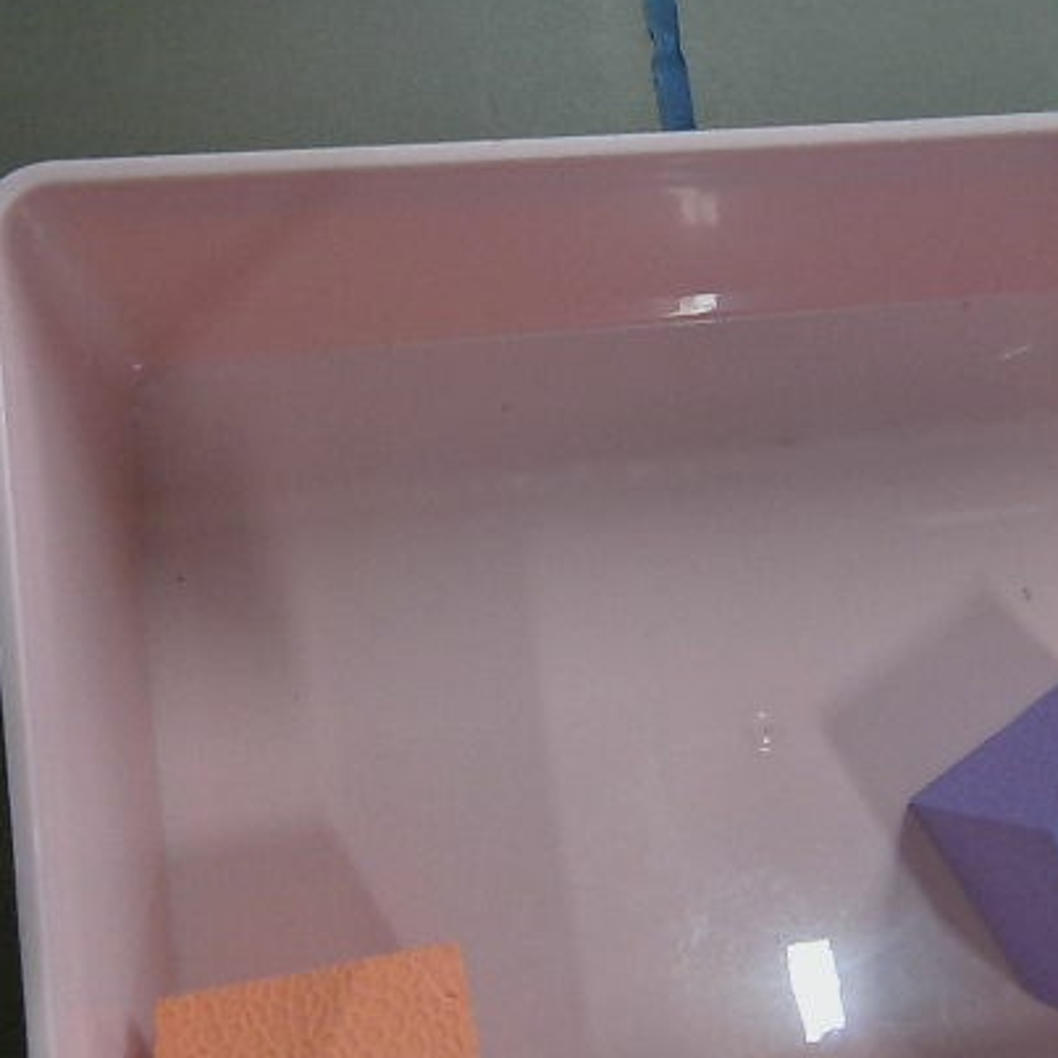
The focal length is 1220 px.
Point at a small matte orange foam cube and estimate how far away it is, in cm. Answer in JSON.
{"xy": [376, 1027], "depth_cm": 23.8}
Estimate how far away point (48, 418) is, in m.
0.23
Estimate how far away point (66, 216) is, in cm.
22.3
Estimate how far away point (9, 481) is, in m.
0.20
